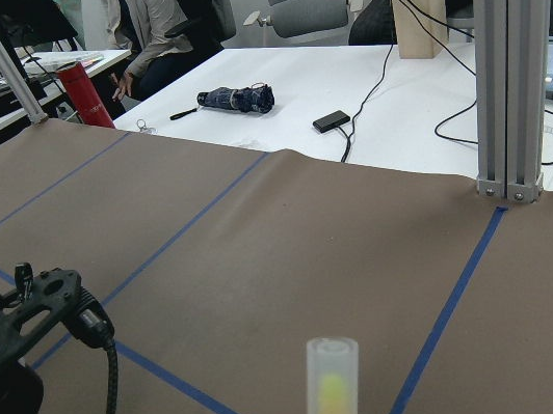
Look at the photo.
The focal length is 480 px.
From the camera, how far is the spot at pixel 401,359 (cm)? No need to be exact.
44
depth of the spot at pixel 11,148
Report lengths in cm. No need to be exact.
120
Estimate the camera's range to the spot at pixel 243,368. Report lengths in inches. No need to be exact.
19
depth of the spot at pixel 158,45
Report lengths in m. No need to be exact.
2.27
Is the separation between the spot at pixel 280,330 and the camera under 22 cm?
no
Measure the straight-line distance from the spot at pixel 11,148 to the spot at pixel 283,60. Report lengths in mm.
788
